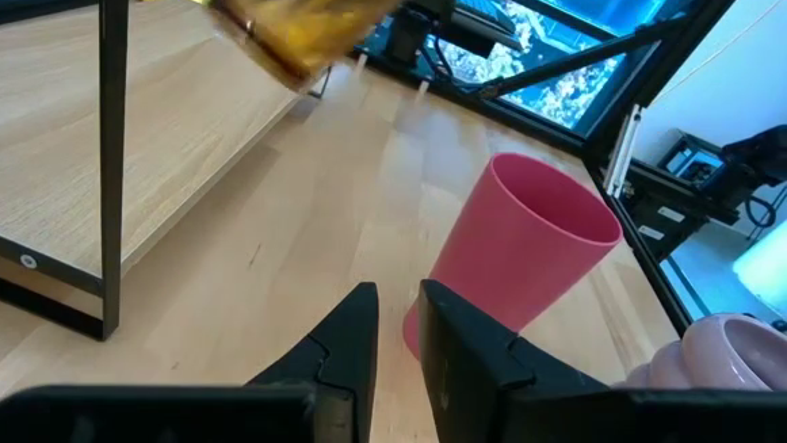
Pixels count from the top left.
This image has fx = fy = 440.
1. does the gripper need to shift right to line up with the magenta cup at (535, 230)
Yes
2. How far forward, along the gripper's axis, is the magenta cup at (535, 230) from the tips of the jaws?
9.5 cm
